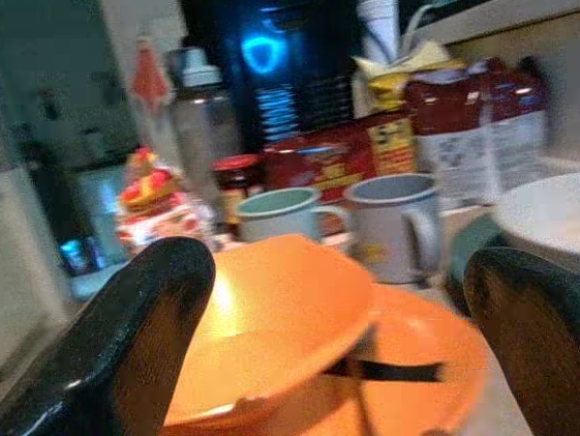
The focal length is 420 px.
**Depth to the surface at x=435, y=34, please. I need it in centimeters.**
65.3 cm

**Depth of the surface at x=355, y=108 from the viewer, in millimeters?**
669 mm

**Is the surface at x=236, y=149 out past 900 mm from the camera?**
no

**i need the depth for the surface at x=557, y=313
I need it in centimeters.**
6.7 cm

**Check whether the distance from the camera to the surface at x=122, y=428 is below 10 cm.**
yes

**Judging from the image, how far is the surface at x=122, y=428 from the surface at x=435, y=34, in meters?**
0.716 m

